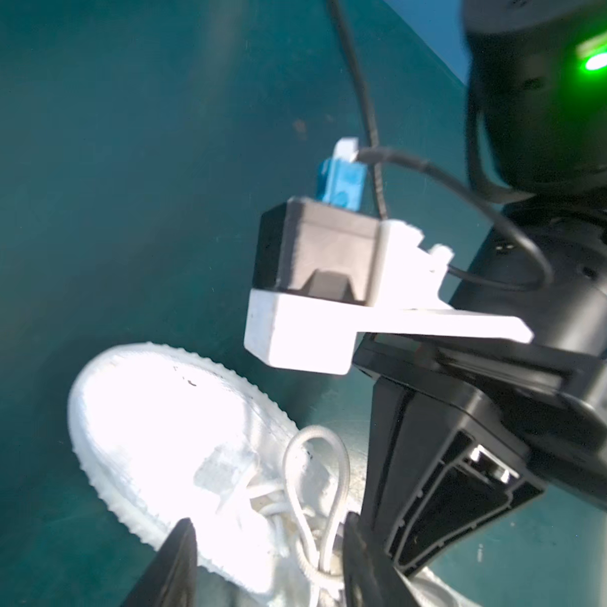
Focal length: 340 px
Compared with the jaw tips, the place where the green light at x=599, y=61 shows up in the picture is higher.
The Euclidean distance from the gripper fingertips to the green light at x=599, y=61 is 0.151 m.
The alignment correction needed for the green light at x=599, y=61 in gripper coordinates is 0.093 m to the right and 0.107 m up.
